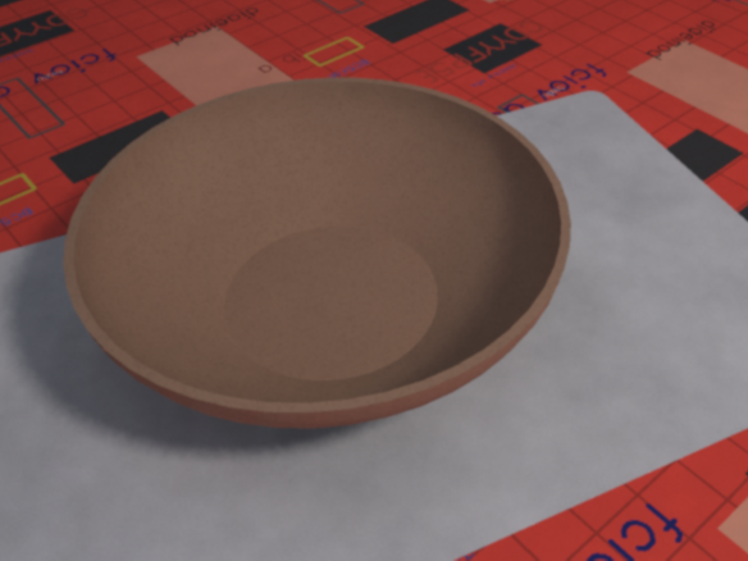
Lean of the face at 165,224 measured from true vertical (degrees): 50
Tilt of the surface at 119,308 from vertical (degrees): 43
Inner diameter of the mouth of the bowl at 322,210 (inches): 9.6
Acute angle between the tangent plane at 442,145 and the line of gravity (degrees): 38
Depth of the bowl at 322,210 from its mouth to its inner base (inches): 2.5
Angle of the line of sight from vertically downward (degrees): 45
